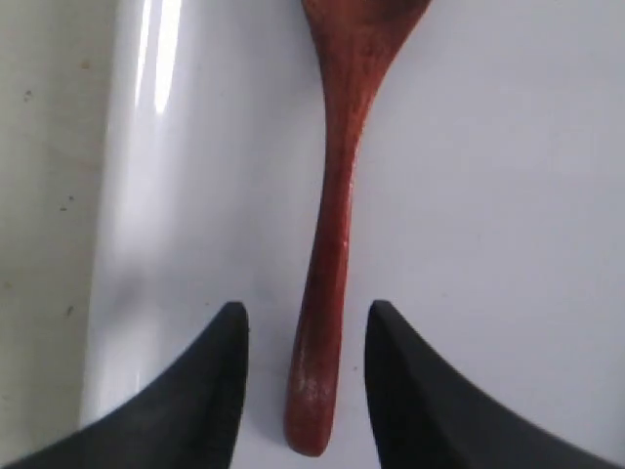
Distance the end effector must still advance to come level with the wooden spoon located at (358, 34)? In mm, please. 29 millimeters.
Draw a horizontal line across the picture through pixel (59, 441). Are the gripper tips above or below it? Above.
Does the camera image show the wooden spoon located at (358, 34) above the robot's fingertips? Yes.
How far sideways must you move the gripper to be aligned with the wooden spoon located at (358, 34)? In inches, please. Right 0.5 inches.
